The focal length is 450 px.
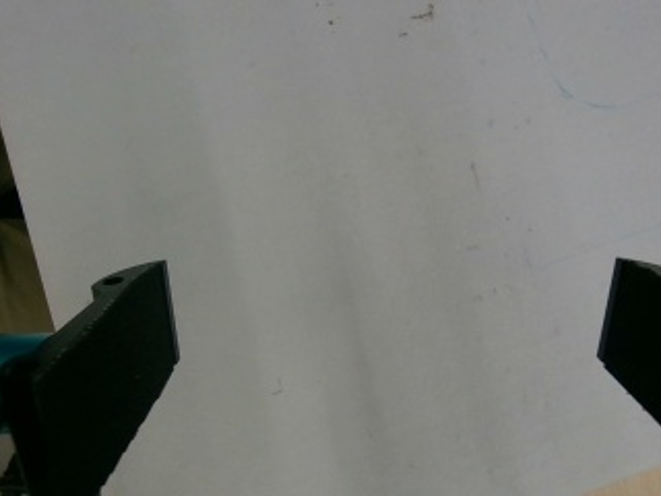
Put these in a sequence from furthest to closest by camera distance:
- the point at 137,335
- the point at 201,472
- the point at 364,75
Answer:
the point at 364,75
the point at 201,472
the point at 137,335

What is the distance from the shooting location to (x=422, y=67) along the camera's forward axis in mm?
252

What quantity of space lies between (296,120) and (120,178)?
99mm

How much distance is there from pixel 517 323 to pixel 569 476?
0.282 ft

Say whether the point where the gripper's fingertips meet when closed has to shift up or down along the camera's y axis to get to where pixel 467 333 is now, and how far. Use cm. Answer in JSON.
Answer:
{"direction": "down", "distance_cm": 4.0}

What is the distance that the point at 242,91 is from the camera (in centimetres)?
24.7

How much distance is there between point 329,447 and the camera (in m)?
0.234

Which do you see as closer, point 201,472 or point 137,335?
point 137,335

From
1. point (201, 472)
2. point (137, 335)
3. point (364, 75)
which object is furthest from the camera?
point (364, 75)

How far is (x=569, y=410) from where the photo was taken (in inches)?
9.46

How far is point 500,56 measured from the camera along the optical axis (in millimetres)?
255

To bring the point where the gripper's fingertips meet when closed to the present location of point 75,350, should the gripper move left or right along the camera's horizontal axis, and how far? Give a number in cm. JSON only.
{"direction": "left", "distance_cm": 4.9}

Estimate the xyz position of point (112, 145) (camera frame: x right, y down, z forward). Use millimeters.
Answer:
(-117, -55, 242)

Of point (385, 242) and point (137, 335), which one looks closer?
point (137, 335)

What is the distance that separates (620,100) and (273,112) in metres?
0.200

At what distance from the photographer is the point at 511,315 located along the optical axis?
0.798ft

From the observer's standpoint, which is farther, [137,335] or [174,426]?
[174,426]

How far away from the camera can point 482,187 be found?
0.814ft

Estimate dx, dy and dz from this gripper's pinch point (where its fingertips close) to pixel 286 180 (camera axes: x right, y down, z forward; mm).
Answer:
(-35, -43, 132)

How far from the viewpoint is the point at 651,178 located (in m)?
0.253

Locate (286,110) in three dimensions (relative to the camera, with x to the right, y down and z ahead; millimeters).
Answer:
(-24, -76, 248)

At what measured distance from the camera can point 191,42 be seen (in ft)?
0.816

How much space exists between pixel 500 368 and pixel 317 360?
9.9 centimetres

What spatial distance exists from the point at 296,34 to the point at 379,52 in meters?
0.048

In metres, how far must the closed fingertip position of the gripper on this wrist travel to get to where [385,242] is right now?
0.133

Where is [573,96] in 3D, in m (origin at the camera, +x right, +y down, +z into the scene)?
(0.140, -0.087, 0.254)

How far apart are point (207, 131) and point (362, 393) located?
0.164 m
